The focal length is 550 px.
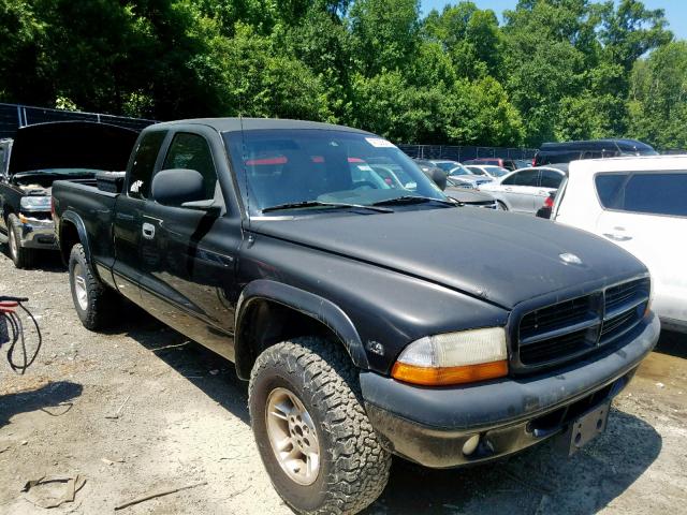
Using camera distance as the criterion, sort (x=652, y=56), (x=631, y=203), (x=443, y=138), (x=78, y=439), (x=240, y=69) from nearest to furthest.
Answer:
(x=78, y=439) → (x=631, y=203) → (x=240, y=69) → (x=443, y=138) → (x=652, y=56)

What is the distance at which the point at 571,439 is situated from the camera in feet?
7.93

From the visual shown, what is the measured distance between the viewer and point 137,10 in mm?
19438

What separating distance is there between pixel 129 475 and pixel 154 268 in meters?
1.35

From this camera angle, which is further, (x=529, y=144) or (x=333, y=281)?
(x=529, y=144)

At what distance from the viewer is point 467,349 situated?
212 cm

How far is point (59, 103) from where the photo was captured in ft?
58.7

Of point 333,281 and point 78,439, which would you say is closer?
point 333,281

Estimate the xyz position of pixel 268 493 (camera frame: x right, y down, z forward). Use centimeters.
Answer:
(-39, 123, 286)

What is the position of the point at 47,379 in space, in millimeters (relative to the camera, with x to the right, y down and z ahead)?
(-2287, 942, 4242)

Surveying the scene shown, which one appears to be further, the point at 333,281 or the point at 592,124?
the point at 592,124

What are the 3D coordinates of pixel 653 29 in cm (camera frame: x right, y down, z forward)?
(3895, -2869, 6900)

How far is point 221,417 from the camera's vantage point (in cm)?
365

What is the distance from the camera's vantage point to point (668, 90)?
210 ft

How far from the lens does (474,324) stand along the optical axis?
212 cm

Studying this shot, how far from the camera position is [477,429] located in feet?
6.75

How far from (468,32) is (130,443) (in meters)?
58.8

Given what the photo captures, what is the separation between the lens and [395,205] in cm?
331

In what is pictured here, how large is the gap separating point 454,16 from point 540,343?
2413 inches

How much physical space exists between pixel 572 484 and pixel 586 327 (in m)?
1.02

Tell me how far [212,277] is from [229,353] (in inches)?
18.6

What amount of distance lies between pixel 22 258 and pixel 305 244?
6.63m

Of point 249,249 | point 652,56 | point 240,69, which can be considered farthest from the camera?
point 652,56
